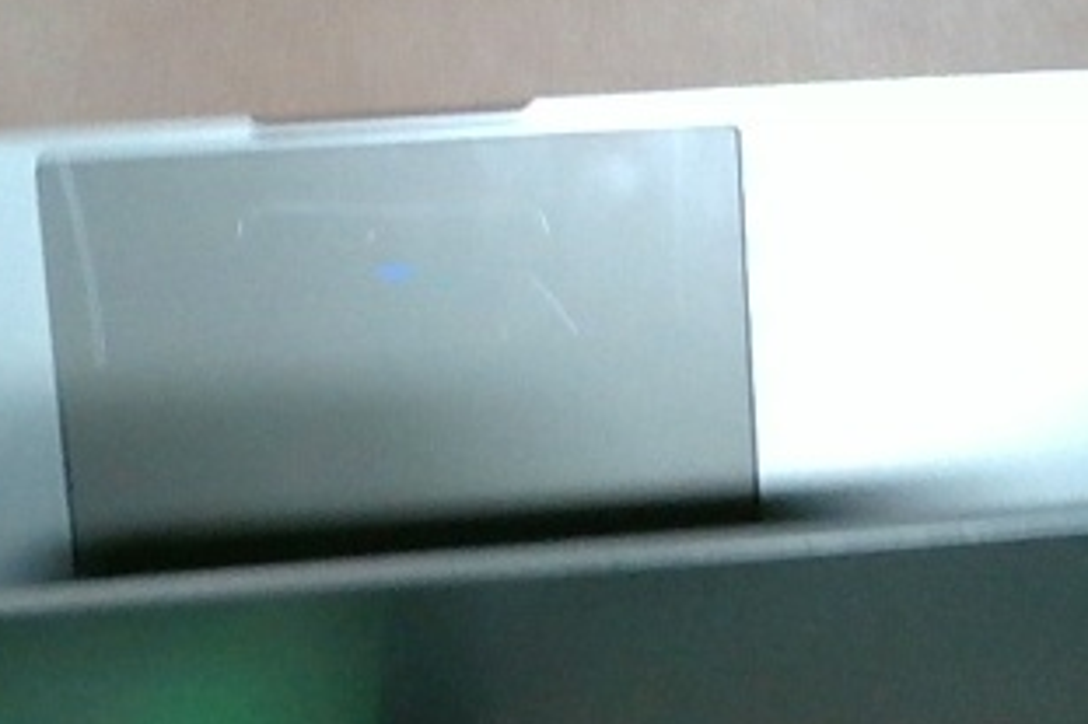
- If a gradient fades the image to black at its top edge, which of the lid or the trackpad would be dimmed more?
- the trackpad
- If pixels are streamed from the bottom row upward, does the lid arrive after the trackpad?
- no
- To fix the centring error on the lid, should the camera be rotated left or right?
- right
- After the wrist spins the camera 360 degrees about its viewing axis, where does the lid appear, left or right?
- right
